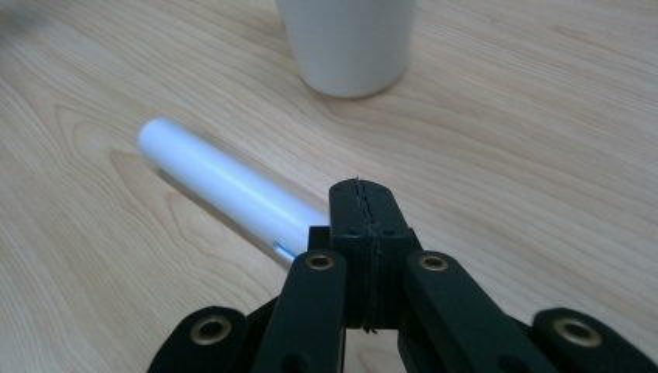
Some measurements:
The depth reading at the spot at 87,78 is 9.5 inches.
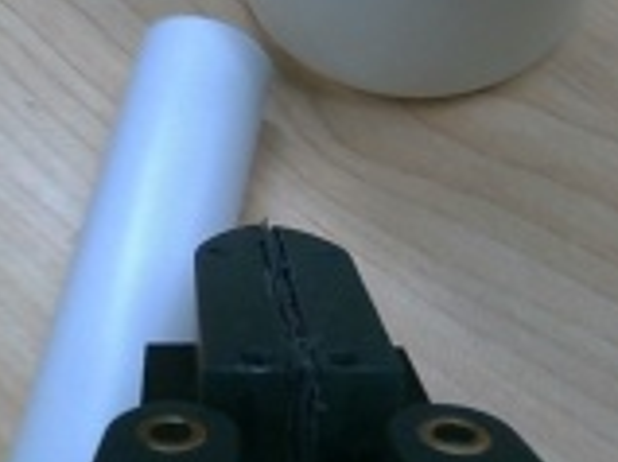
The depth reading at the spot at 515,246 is 6.2 inches.
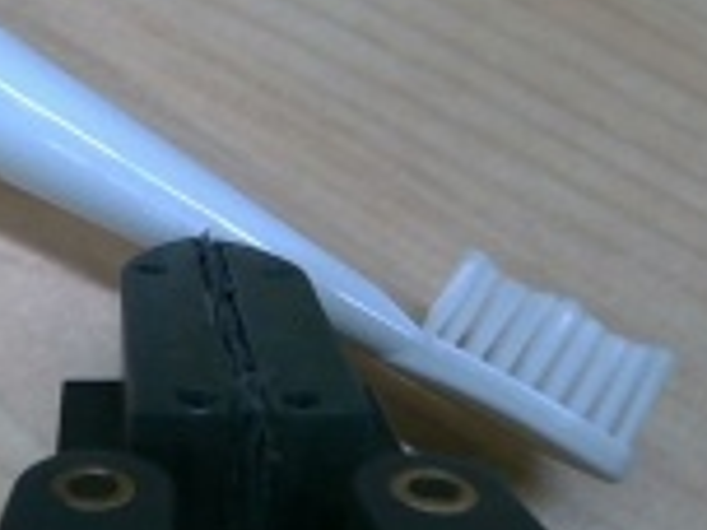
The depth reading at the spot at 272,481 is 3.0 inches.
